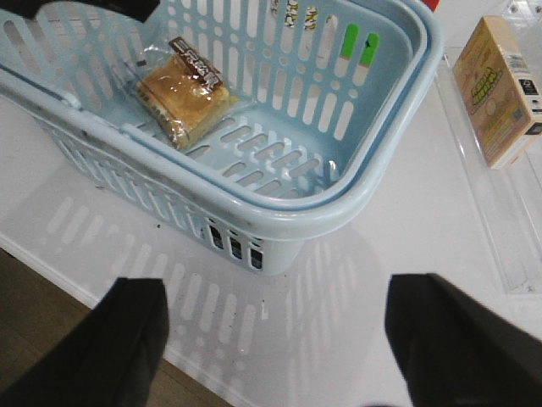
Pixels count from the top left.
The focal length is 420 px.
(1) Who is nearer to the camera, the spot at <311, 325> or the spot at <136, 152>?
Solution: the spot at <136, 152>
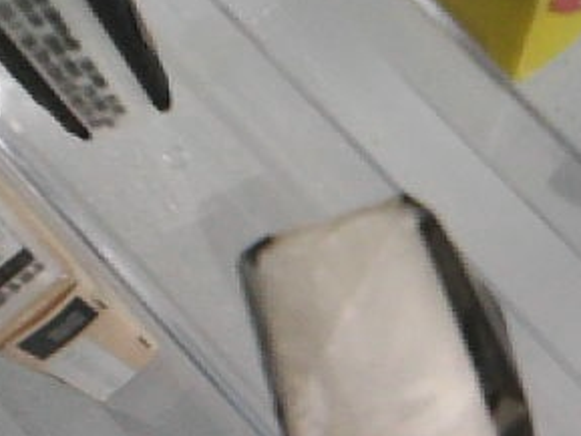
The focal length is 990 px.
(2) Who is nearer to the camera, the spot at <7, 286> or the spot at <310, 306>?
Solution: the spot at <310, 306>
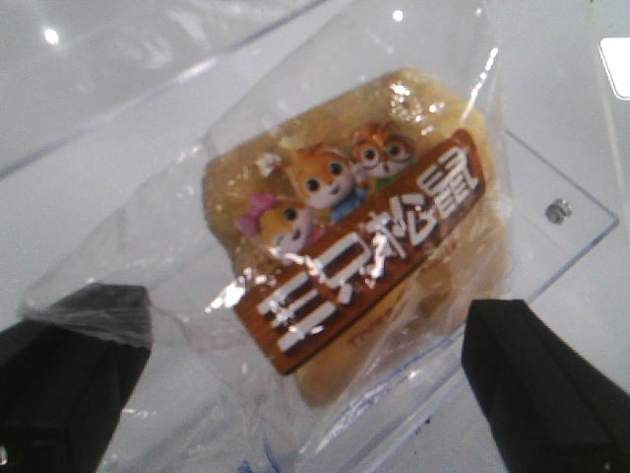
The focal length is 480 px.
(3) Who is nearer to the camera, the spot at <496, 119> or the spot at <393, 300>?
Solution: the spot at <393, 300>
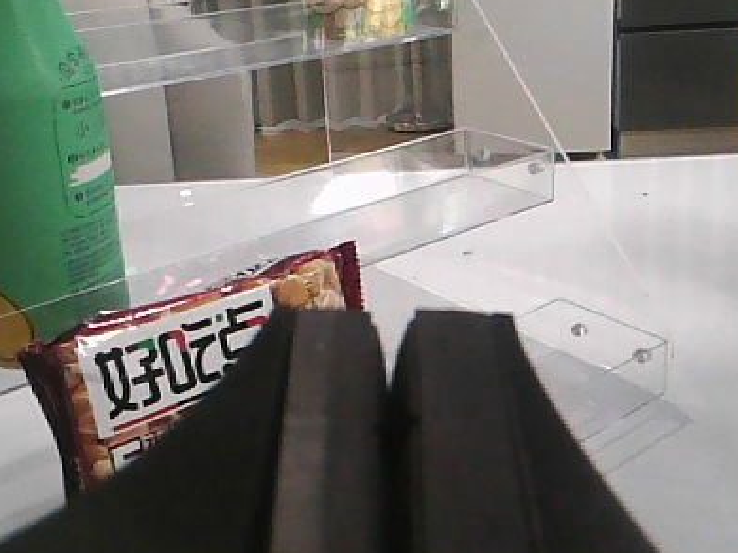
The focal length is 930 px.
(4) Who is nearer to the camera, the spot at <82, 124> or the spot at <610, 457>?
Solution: the spot at <82, 124>
